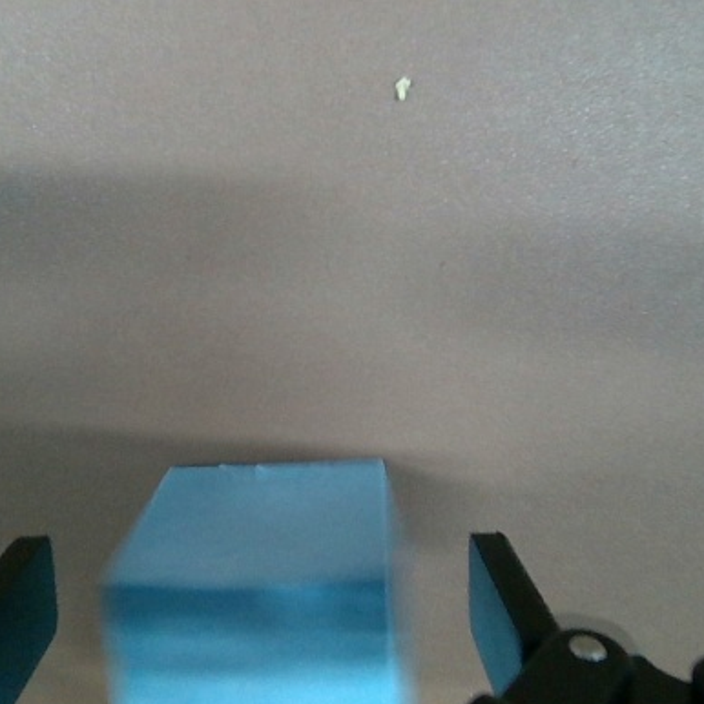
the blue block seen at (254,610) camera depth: 138 mm
